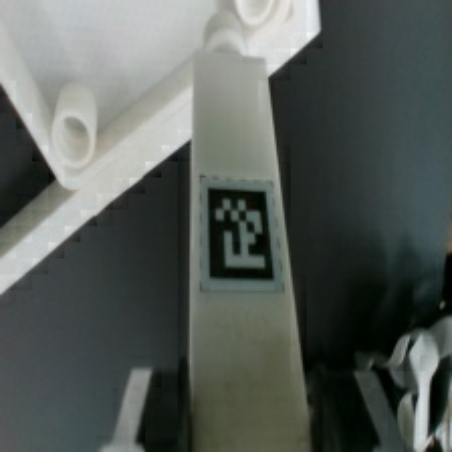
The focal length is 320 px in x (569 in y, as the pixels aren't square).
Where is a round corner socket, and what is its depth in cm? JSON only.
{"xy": [73, 128], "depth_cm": 28.1}
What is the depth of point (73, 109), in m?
0.26
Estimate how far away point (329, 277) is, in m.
0.47
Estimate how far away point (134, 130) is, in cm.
27.7
